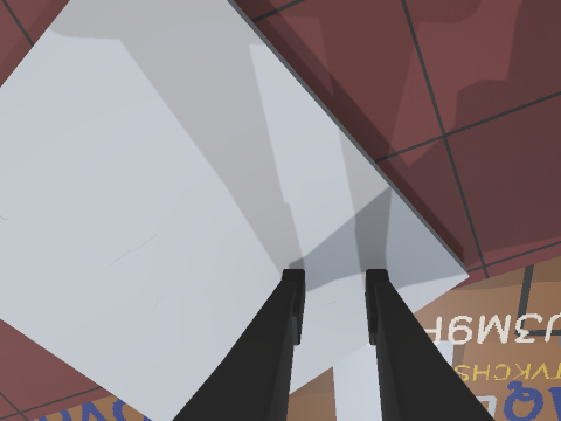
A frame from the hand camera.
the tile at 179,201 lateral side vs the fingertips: left
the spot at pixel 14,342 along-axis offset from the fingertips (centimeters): 1
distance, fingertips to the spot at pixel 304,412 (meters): 0.06
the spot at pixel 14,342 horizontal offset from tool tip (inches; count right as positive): -4
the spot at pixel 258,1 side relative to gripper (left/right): left
